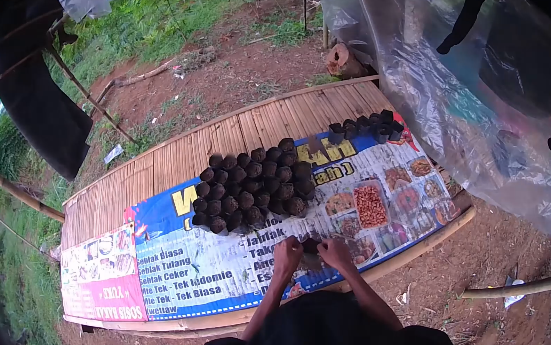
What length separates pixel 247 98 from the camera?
7.918 feet

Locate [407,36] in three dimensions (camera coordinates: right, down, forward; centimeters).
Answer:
(63.1, -67.9, 73.8)

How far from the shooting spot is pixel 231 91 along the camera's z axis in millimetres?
2591

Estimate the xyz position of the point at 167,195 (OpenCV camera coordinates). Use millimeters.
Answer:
(-489, 101, 870)

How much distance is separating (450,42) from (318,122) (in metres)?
0.659

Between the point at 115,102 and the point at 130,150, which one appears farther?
the point at 115,102

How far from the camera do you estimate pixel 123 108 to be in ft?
10.872

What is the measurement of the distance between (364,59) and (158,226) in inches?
57.70

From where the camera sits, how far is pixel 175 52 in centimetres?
404.1

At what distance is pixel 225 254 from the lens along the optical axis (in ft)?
2.342

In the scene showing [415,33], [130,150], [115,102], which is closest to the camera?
[415,33]

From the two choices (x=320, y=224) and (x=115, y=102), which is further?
(x=115, y=102)

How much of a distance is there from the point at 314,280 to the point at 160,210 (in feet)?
2.301

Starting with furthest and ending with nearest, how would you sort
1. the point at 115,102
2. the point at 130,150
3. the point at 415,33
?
the point at 115,102 > the point at 130,150 > the point at 415,33

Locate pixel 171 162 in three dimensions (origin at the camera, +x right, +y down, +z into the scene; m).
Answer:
(-0.520, -0.050, 0.973)

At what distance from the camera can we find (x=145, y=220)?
0.841 meters

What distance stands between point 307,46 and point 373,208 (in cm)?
311.5

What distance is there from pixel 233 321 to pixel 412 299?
1.287 m

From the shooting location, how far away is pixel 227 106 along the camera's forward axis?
97.12 inches

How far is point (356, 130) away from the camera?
809mm

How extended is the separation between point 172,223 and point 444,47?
49.39 inches

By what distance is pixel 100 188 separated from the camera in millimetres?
1012

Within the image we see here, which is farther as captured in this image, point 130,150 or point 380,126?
point 130,150
